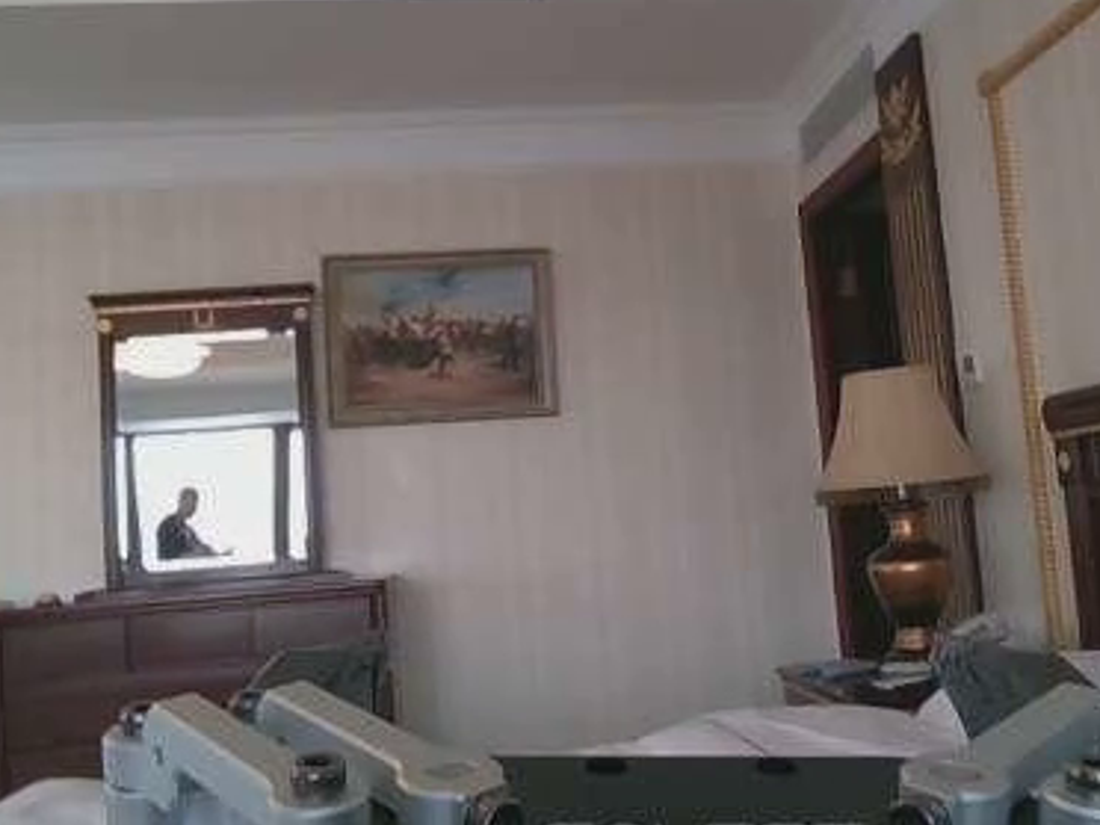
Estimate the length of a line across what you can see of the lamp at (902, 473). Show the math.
True size ≈ 57.8 cm
Opposite edges: (875, 596), (927, 368)
Size in pixels = √((927 − 875)² + (596 − 368)²) = 234 px
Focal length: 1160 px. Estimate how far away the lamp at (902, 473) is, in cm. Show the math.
Depth = focal length × true size ÷ size in pixels = 1160 × 57.8 ÷ 234 = 286.5 cm
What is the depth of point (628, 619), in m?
4.03
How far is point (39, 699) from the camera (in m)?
3.31
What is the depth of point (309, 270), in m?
4.04
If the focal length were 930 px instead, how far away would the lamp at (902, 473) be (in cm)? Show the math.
Depth = focal length × true size ÷ size in pixels = 930 × 57.8 ÷ 234 = 229.7 cm
